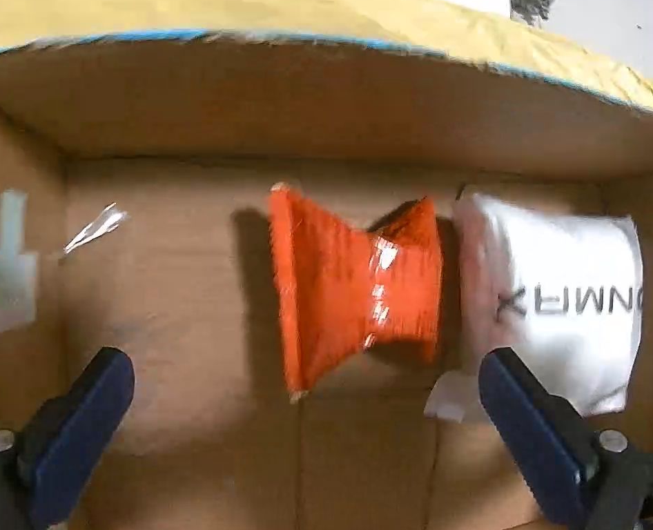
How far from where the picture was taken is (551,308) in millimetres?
182

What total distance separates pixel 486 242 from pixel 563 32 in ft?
4.563

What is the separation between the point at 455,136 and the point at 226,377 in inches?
6.77

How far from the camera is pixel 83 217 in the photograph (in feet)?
0.666

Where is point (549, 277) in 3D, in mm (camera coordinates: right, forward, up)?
(107, 183, -8)

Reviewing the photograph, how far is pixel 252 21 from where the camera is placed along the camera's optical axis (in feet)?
0.738

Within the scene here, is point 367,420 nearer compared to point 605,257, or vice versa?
point 605,257

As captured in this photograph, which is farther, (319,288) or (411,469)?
(411,469)

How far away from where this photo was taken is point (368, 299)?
19.4 centimetres

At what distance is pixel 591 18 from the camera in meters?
1.137

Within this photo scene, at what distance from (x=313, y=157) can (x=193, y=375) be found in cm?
13.6

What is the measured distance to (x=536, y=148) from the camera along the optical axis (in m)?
0.194

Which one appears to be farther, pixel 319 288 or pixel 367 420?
pixel 367 420

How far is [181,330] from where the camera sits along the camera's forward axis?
21.7 centimetres

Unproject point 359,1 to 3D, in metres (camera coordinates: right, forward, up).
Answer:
(0.024, 0.240, 0.173)

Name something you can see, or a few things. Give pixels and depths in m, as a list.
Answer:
- pale label [5, 282]: 0.143 m

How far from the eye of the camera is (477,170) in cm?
23.8

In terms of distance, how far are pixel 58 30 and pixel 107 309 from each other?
17.9 cm
